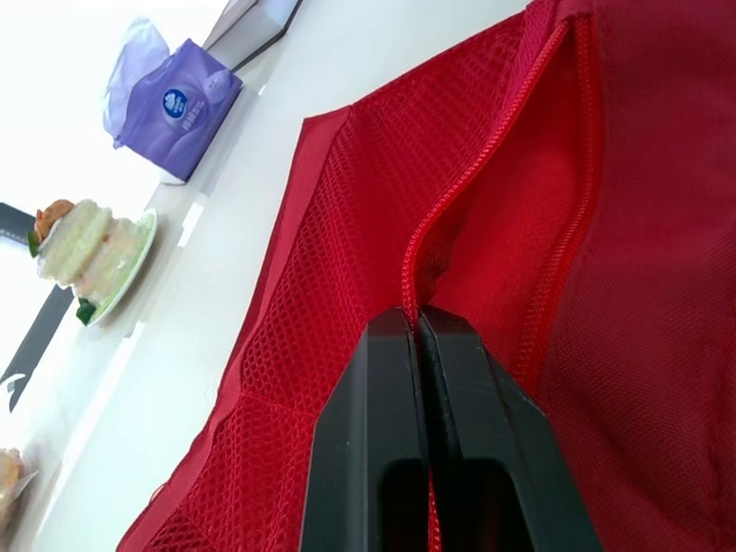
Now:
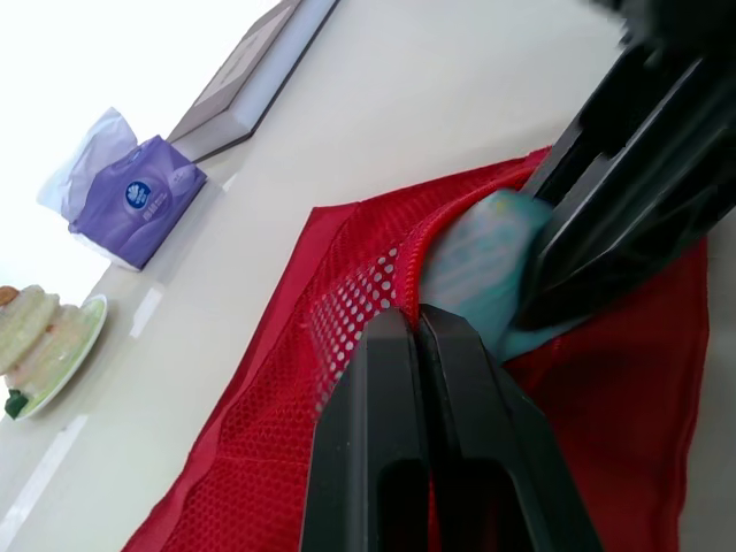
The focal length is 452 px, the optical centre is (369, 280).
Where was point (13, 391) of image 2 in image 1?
[81, 300]
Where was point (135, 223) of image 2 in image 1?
[175, 133]
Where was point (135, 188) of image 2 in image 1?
[171, 96]
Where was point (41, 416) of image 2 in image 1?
[108, 323]
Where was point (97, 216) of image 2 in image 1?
[137, 128]
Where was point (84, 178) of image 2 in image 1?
[121, 91]
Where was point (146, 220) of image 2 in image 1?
[186, 129]
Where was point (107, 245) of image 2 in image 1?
[151, 157]
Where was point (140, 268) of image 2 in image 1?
[185, 180]
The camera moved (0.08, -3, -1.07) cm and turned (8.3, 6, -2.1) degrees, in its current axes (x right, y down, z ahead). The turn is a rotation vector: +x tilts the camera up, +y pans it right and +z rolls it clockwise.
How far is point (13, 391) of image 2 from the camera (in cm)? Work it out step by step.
Match in image 1: (81, 300)
Lens distortion: small
Without the rotation = (81, 300) rotated by (-8.3, -6, 2.1) degrees = (2, 358)
Shift in y = 358 - 391 = -33 px
Pixels from centre = 358 - 280 = 78 px
Depth = (focal length · move down - pixels from centre · move ahead) / shift = (452 · (-3) - 78 · (-1.07)) / (-33) = (-1356 - (-83.46)) / (-33) = -1272.54 / (-33) = 38.6 cm
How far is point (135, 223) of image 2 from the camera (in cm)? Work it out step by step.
Match in image 1: (175, 133)
Lens distortion: small
Without the rotation = (175, 133) rotated by (-8.3, -6, 2.1) degrees = (129, 189)
Shift in y = 189 - 223 = -34 px
Pixels from centre = 189 - 280 = -91 px
Depth = (focal length · move down - pixels from centre · move ahead) / shift = (452 · (-3) - (-91) · (-1.07)) / (-34) = (-1356 - 97.37) / (-34) = -1453.37 / (-34) = 42.7 cm
